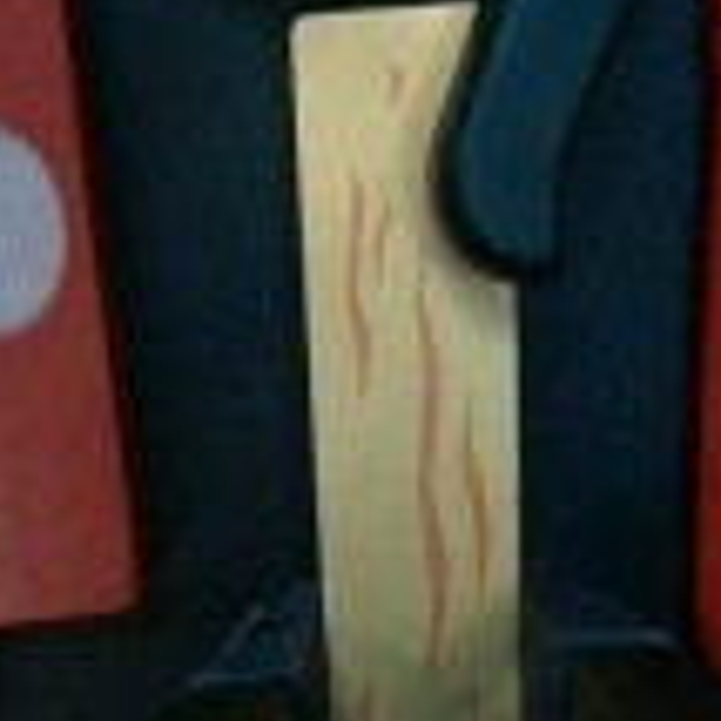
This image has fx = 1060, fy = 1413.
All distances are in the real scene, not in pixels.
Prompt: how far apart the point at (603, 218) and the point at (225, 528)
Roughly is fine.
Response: around 6cm

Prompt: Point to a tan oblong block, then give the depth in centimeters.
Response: (414, 400), 12cm

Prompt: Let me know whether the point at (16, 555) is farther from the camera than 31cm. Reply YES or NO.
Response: NO

